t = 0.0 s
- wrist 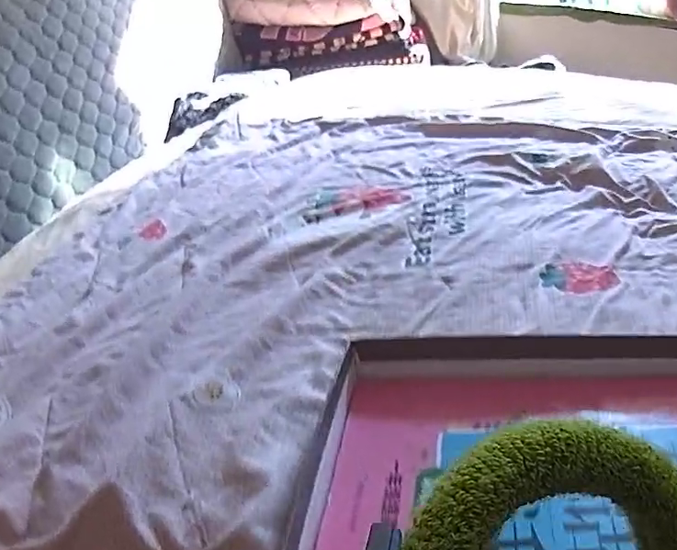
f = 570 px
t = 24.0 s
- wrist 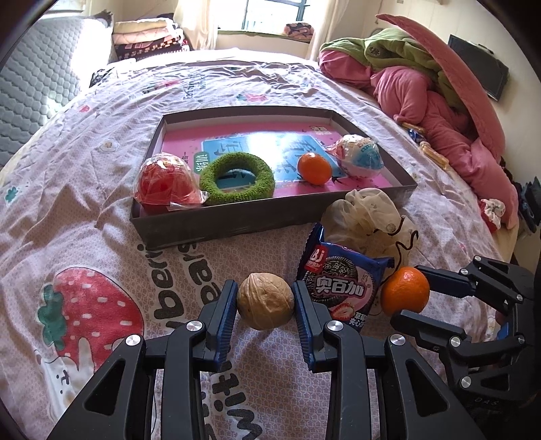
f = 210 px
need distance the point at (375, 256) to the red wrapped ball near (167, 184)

Around 16.5 cm

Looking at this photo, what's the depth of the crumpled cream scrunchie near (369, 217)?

Around 14.3 cm

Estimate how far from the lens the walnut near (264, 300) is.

Around 10.3 cm

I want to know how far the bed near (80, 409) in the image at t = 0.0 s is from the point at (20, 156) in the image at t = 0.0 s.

Around 62.1 cm

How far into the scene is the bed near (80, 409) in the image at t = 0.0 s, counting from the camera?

Around 37.2 cm

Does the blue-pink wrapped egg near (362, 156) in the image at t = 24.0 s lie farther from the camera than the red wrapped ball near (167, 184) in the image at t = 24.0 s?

Yes

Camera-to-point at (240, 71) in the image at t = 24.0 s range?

Around 54.2 cm

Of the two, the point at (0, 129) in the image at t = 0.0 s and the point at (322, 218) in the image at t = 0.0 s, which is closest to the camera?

The point at (322, 218) in the image at t = 0.0 s

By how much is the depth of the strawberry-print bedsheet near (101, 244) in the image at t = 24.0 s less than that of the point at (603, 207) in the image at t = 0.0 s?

45.6 cm

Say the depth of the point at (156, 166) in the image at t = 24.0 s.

Around 13.2 cm

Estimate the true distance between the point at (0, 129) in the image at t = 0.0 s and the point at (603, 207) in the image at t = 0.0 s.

Around 86.5 cm

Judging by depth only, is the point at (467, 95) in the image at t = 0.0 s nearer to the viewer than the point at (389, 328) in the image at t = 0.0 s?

No

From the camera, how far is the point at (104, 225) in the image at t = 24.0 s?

Around 16.7 cm

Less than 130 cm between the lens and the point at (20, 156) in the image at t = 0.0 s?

Yes

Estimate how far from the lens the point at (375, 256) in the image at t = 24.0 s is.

Around 14.9 cm

